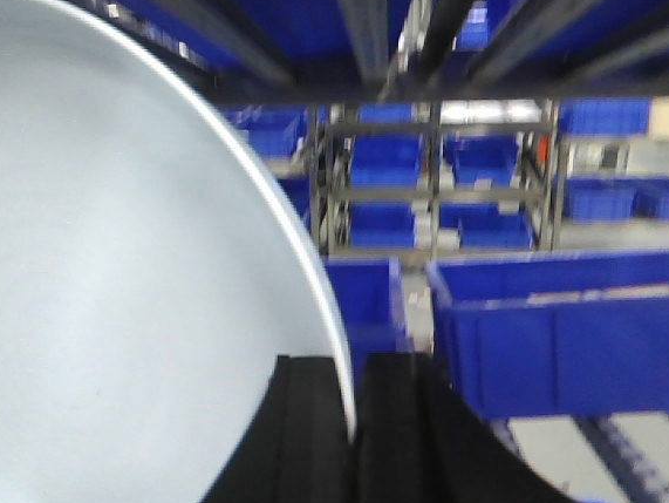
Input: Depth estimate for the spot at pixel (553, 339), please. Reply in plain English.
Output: The camera sees the spot at pixel (553, 339) at a depth of 78.0 cm.
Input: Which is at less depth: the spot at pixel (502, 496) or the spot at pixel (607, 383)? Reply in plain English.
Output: Of the two, the spot at pixel (502, 496) and the spot at pixel (607, 383), the one nearest the camera is the spot at pixel (502, 496).
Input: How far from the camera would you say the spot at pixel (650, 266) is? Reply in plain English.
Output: From the lens, the spot at pixel (650, 266) is about 102.8 cm away.
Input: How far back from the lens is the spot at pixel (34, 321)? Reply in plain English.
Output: The distance from the camera to the spot at pixel (34, 321) is 16.8 cm.
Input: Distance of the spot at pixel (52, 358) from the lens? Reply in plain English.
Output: From where the picture was taken, the spot at pixel (52, 358) is about 16.8 cm away.
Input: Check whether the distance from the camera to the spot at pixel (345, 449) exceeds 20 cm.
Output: no
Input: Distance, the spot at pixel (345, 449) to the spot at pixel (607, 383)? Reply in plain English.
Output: Measured point to point, the spot at pixel (345, 449) and the spot at pixel (607, 383) are 79.6 cm apart.
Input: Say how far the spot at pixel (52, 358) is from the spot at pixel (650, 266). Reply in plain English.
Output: The straight-line distance between the spot at pixel (52, 358) and the spot at pixel (650, 266) is 107.3 cm.
